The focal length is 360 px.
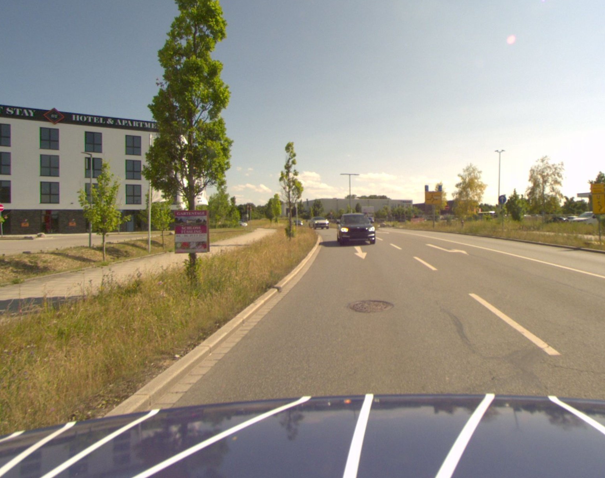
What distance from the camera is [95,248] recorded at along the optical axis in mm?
25408

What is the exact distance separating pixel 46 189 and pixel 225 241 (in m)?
35.6

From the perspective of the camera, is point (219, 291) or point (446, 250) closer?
point (219, 291)

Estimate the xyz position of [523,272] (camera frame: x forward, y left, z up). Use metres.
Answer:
(8.73, -6.00, -0.92)

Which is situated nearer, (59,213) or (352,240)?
(352,240)

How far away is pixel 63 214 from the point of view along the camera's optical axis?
4850 cm

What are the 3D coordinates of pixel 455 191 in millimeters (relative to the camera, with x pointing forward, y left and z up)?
(42163, -19680, 6022)

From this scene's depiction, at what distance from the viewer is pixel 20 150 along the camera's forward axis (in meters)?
46.9

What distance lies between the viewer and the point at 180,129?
7.21 m

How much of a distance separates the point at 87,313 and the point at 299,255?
847 cm

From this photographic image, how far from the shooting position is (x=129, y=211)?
167 ft

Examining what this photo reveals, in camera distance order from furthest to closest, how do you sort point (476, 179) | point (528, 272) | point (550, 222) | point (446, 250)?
point (476, 179) → point (550, 222) → point (446, 250) → point (528, 272)

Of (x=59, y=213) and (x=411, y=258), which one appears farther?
(x=59, y=213)

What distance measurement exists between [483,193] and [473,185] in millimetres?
2087

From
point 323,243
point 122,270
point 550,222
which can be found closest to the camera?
point 122,270

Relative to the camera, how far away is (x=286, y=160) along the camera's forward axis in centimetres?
1988

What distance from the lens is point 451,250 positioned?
14293 millimetres

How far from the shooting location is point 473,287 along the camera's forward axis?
732 centimetres

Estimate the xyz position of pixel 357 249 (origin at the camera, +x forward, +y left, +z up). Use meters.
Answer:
(16.66, -2.78, -0.50)

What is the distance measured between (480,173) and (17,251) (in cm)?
4311

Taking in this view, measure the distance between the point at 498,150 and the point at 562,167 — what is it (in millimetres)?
18444

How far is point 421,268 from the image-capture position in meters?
10.3

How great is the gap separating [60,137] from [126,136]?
21.5 ft
